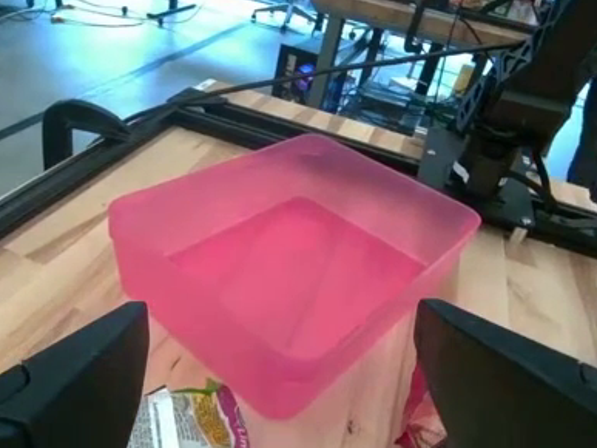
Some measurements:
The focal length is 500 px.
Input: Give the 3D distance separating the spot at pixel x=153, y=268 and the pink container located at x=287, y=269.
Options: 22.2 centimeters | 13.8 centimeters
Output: 13.8 centimeters
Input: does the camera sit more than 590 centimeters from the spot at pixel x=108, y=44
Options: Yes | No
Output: No
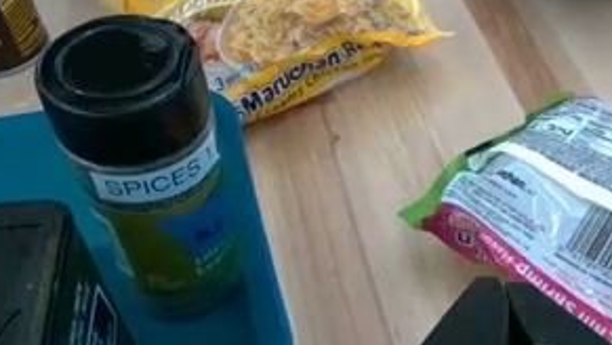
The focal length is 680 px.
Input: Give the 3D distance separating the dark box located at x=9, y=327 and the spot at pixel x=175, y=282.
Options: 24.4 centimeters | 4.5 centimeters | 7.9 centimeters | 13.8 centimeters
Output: 7.9 centimeters
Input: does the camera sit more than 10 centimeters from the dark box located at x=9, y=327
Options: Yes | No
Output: Yes
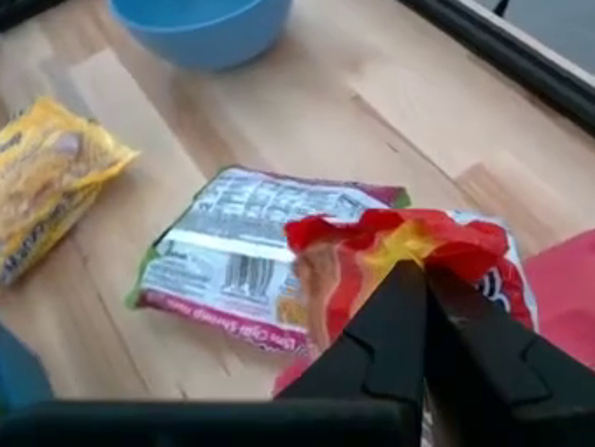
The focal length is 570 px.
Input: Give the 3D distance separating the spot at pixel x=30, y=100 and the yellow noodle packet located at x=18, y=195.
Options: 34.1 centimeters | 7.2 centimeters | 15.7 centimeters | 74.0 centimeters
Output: 15.7 centimeters
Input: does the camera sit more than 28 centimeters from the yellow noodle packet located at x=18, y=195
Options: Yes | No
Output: Yes
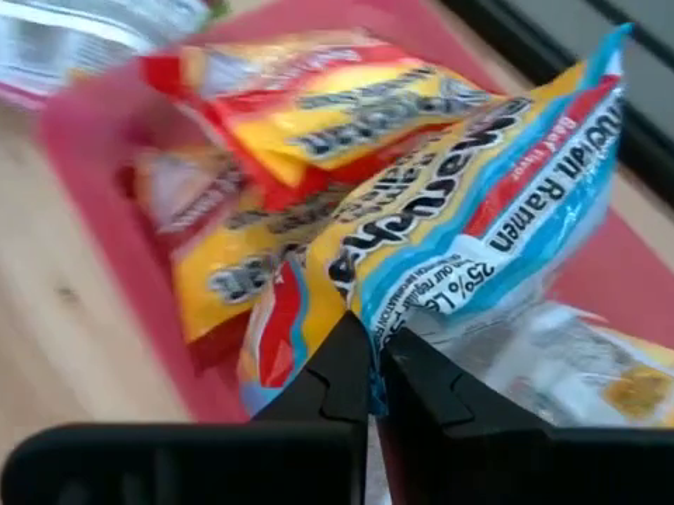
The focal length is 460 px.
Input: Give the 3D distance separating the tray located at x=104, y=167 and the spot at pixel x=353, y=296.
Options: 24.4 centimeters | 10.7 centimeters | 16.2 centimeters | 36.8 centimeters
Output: 16.2 centimeters
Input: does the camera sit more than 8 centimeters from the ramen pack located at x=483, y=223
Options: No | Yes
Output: Yes
